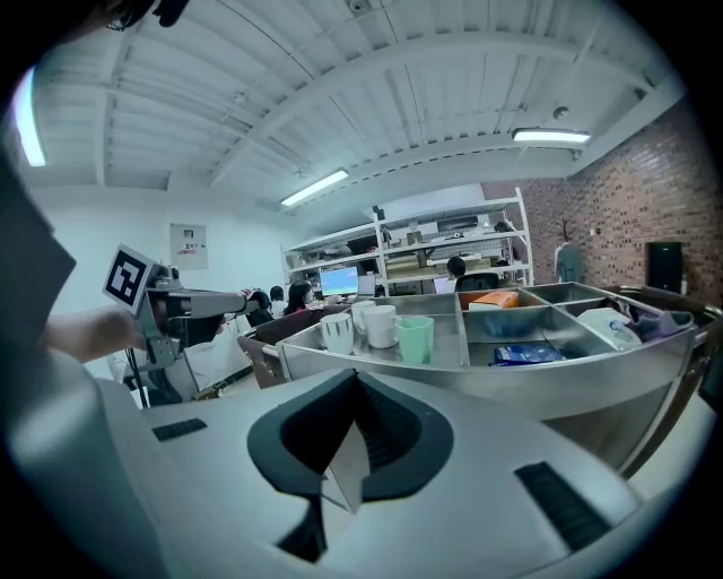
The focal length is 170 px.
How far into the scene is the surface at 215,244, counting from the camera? 1.89 m
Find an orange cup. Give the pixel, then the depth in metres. not in view
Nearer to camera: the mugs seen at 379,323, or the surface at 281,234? the mugs seen at 379,323
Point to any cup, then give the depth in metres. 412,338, 0.27 m
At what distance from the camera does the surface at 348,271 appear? 2.25 m
